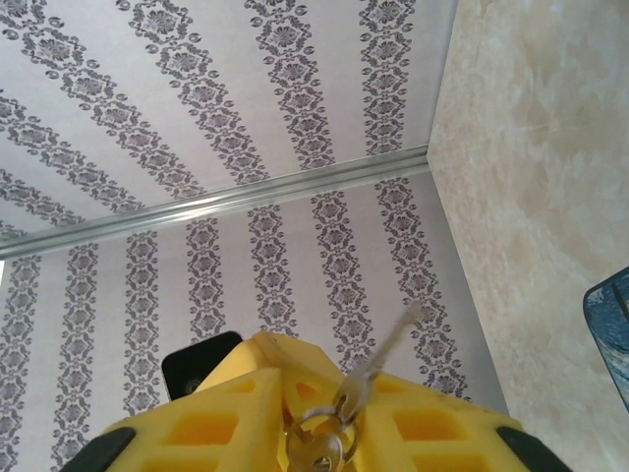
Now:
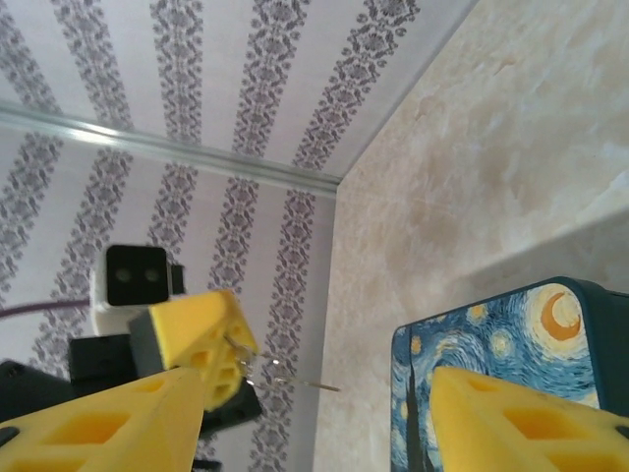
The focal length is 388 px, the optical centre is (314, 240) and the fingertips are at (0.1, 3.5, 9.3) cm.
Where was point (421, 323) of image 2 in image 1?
[627, 273]
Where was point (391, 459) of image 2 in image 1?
out of view
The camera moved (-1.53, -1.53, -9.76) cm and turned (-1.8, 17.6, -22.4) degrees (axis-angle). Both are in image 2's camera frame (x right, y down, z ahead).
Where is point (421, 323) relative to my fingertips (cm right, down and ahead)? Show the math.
Match in image 1: (627, 273)
Lens distortion: too large to triangulate
Depth ≈ 27.0 cm
Right of the camera = (x − centre x) × depth / focal length = (421 − 314) × 27.0 / 388 = 7.4 cm
Down from the camera = (y − centre y) × depth / focal length = (323 − 240) × 27.0 / 388 = 5.8 cm
From the fingertips = (right, down, depth) − fingertips = (7.4, 5.8, 27.0) − (0.1, 3.5, 9.3) = (7.3, 2.3, 17.7) cm
Is that point where the fingertips would close? no
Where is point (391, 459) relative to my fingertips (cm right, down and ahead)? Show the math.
Match in image 1: out of view, so can't triangulate
Depth ≈ 27.7 cm
Right of the camera ≈ 5.6 cm
Down from the camera ≈ 15.9 cm
From the fingertips = (right, down, depth) − fingertips = (5.6, 15.9, 27.7) − (0.1, 3.5, 9.3) = (5.5, 12.4, 18.4) cm
Is that point where the fingertips would close? no
